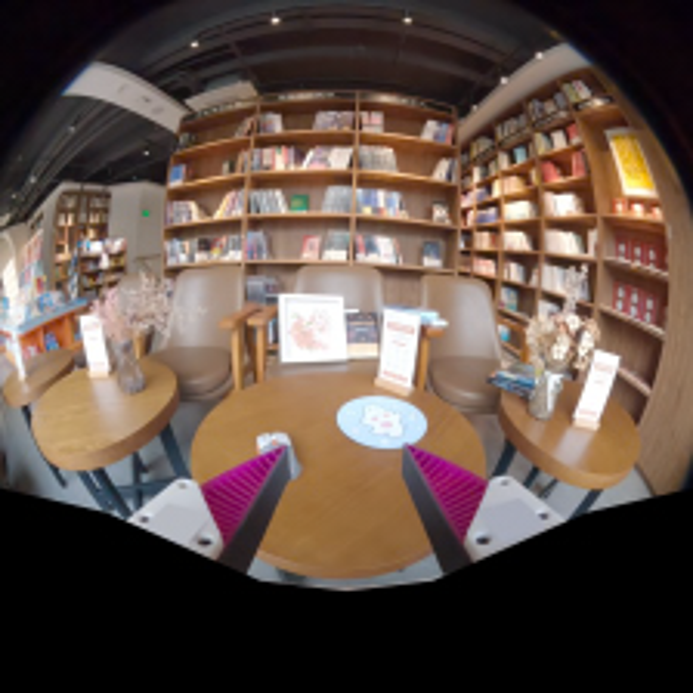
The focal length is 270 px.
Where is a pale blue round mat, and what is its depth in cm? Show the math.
Position in the image: (382, 422)
Edge pixels: (338, 422), (425, 422)
Apparent size = 425 - 338 = 87 px
Real size ≈ 19.2 cm
Depth = focal length × real size / apparent size = 270 × 19.2 / 87 = 59.6 cm
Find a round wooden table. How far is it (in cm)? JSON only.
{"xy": [326, 465], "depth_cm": 43.9}
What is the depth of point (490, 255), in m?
3.29
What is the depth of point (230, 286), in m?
1.27
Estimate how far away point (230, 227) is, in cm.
213.4
